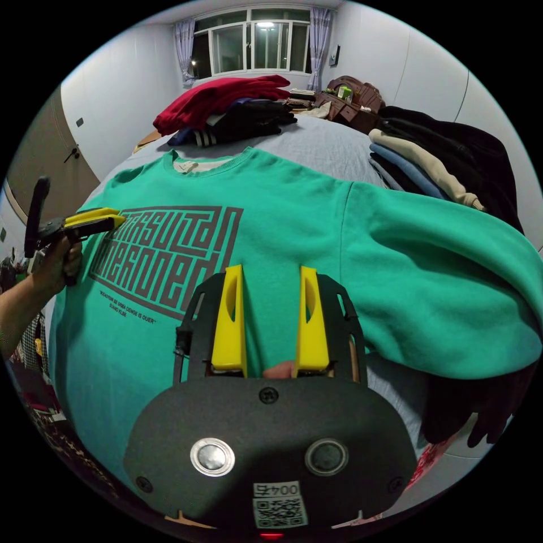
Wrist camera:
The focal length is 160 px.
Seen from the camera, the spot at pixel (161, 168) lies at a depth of 244 mm.
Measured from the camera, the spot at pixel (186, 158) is 273 mm away.
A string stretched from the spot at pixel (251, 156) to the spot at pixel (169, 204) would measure 165 mm.
